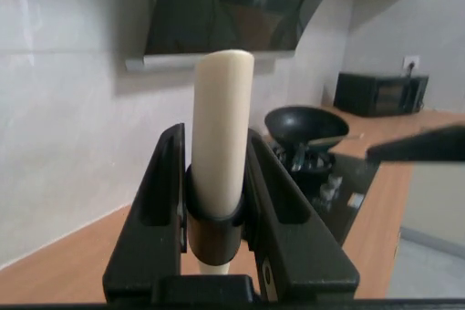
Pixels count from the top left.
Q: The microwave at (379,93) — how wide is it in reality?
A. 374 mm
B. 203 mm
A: B
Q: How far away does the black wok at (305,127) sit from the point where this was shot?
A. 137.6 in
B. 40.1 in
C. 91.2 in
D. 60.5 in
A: B
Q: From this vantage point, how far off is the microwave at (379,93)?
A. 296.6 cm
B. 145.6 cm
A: B
